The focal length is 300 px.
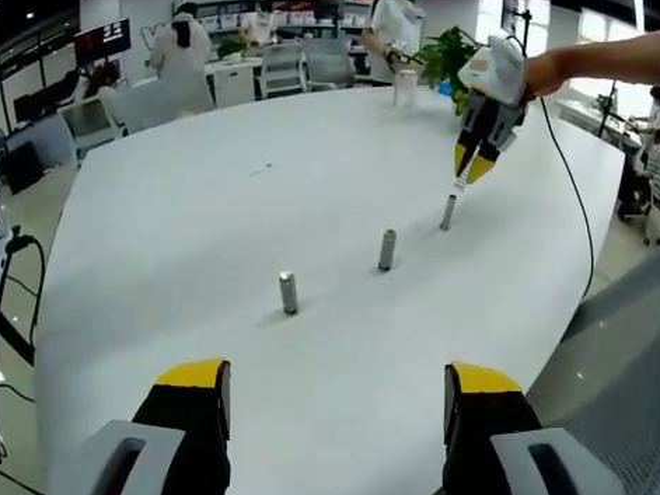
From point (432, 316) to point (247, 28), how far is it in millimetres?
4558

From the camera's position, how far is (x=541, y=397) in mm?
243

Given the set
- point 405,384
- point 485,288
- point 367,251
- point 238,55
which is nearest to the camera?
point 405,384

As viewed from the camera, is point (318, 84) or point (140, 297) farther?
point (318, 84)

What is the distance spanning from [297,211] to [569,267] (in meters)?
0.456

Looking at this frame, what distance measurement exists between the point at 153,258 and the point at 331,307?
0.267m

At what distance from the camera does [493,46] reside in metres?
0.233

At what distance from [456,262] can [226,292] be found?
0.980 feet

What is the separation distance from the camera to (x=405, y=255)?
0.388 m

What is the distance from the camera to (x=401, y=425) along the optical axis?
0.728ft

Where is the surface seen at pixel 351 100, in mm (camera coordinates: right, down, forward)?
(79, -578, 1063)

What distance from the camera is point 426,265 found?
37.4cm

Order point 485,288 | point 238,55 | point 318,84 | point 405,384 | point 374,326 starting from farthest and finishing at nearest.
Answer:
point 238,55, point 318,84, point 485,288, point 374,326, point 405,384

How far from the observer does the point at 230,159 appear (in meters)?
0.623

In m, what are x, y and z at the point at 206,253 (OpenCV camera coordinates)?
(-0.172, 0.009, 0.389)

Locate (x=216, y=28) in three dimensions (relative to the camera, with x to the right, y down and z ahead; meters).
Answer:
(-2.144, -3.938, 4.038)

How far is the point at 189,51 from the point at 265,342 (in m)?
2.454

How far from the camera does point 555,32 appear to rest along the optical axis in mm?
3025

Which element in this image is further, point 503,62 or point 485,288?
point 485,288

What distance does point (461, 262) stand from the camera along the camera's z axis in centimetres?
37.6

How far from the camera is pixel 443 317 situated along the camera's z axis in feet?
1.016

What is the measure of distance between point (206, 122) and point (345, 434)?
96.7 cm

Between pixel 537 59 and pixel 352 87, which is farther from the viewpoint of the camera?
pixel 352 87
